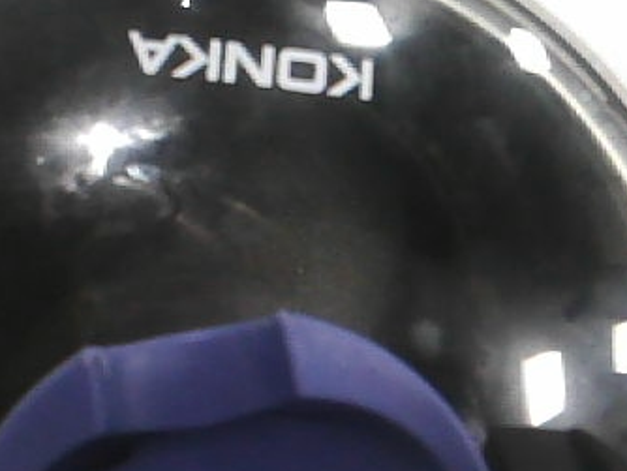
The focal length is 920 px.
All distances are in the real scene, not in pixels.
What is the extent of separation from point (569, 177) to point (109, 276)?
0.244 feet

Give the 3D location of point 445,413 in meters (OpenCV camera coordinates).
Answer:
(0.013, 0.017, 0.090)

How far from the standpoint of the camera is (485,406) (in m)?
0.151

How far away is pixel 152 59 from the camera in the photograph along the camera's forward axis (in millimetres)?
139

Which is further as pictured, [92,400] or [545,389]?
[545,389]

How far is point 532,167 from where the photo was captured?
0.149m

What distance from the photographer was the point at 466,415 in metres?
0.151

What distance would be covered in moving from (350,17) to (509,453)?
0.073m

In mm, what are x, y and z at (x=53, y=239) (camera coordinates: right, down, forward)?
(-41, 1, 144)

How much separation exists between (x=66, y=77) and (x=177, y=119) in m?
0.018

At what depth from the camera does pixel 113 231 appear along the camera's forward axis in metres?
0.144

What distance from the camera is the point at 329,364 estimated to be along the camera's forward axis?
8.5 centimetres

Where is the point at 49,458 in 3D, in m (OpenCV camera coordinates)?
(-0.024, 0.021, 0.083)

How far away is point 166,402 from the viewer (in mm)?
84

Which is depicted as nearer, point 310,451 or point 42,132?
point 310,451

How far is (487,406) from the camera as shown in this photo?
151 millimetres

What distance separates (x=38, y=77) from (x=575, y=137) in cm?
8.4

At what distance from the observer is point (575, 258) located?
0.149m

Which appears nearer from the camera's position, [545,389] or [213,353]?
[213,353]

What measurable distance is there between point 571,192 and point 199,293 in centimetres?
6.1
